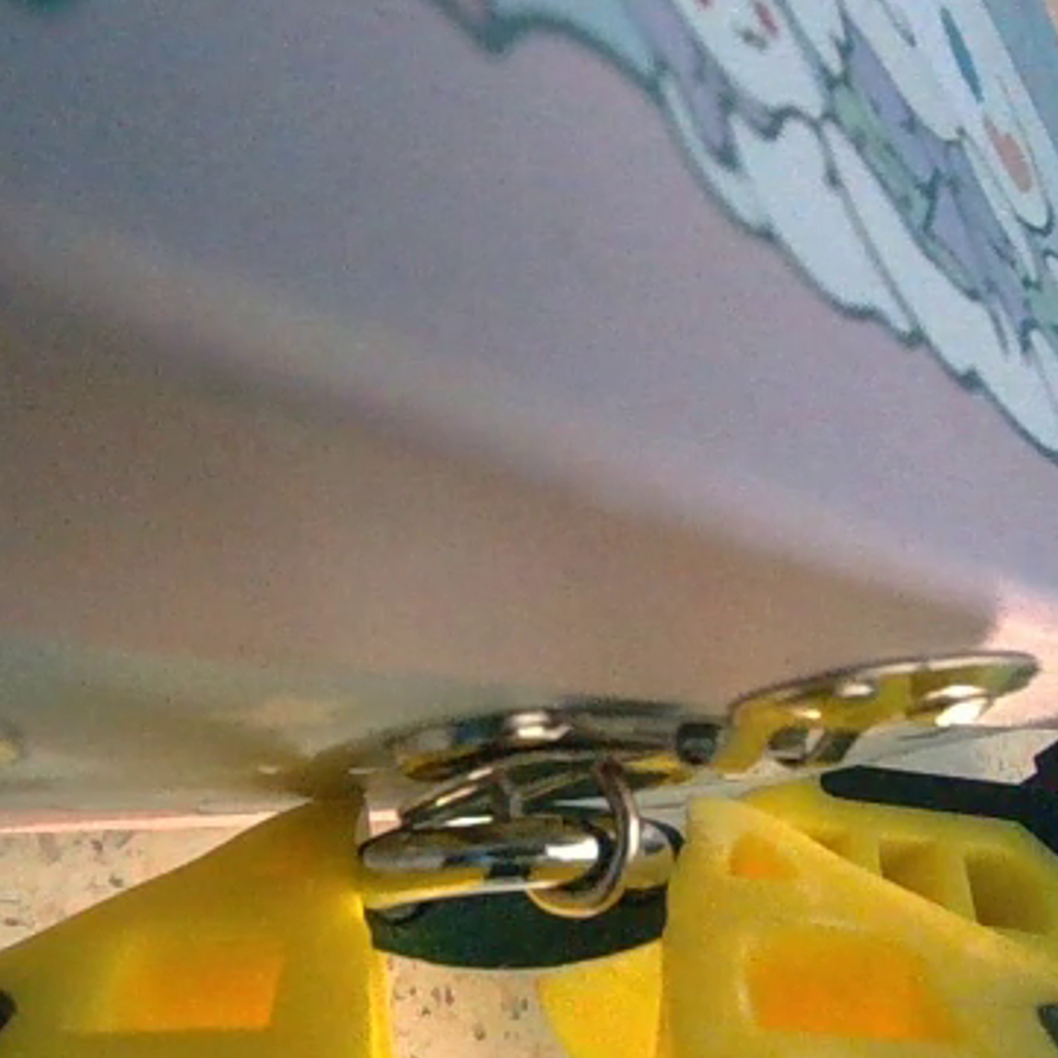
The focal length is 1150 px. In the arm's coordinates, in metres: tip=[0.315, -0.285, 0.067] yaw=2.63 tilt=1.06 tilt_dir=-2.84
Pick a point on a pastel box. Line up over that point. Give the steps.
Pastel box: pixel (446, 194)
Spot straight below the gripper: (519, 874)
Error right in the picture ~ -0.049 m
Error up in the picture ~ 0.031 m
Picture right, in the arm's axes = (cos(yaw), sin(yaw)) = (cos(2.63), sin(2.63)) = (-0.872, 0.490)
Picture up, in the arm's axes = (-sin(yaw), cos(yaw)) = (-0.490, -0.872)
Move = error right * picture right + error up * picture up = -0.049 * (-0.872, 0.490) + 0.031 * (-0.490, -0.872) = (0.028, -0.051) m
New position = tip + move = (0.315, -0.285) + (0.028, -0.051) = (0.343, -0.336) m
Distance to move = sqrt(0.028**2 + (-0.051)**2) = 0.058 m
Lined up before the move (within 0.02 m)? 0.058 >= 0.02, so no
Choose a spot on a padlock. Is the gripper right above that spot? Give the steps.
Padlock: pixel (499, 845)
Spot straight below the gripper: (519, 874)
Error right in the picture ~ -0.011 m
Error up in the picture ~ 0.003 m
Picture right, in the arm's axes = (cos(yaw), sin(yaw)) = (cos(2.63), sin(2.63)) = (-0.872, 0.490)
Picture up, in the arm's axes = (-sin(yaw), cos(yaw)) = (-0.490, -0.872)
Move = error right * picture right + error up * picture up = -0.011 * (-0.872, 0.490) + 0.003 * (-0.490, -0.872) = (0.008, -0.008) m
New position = tip + move = (0.315, -0.285) + (0.008, -0.008) = (0.323, -0.293) m
Distance to move = sqrt(0.008**2 + (-0.008)**2) = 0.011 m
Lined up (within 0.02 m)? 0.011 < 0.02, so yes
